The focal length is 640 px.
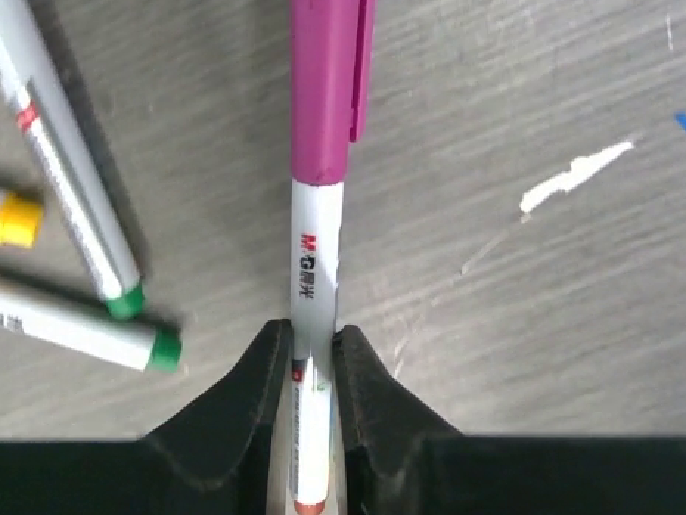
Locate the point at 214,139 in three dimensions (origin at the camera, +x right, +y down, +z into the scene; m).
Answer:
(-0.028, -0.026, 0.138)

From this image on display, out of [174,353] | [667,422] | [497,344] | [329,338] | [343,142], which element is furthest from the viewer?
[667,422]

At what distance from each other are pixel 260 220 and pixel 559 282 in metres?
0.083

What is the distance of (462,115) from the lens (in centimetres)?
14.2

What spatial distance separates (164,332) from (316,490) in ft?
0.185

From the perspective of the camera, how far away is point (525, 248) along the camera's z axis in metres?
0.166

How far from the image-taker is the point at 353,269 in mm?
163

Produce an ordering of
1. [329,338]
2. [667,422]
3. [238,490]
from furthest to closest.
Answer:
1. [667,422]
2. [329,338]
3. [238,490]

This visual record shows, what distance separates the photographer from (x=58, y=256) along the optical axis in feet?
0.490

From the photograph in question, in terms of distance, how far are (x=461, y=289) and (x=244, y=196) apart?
63 mm

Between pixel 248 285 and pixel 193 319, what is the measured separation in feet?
0.059

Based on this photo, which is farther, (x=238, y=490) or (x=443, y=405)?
(x=443, y=405)

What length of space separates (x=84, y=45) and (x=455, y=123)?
0.079m

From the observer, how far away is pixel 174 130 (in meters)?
0.136

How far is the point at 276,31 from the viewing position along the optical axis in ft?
0.414

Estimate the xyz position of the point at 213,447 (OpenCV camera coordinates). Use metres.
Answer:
(-0.015, 0.023, 0.075)

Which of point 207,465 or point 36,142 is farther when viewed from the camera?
point 36,142

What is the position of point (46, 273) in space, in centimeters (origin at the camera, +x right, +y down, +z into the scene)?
(-7.2, 0.4, 15.2)

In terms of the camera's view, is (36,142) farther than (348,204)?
No

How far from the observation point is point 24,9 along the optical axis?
111 millimetres

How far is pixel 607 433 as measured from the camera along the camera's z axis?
22.2 cm

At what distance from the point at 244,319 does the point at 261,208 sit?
3.4cm

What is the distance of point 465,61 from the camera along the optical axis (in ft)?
0.442
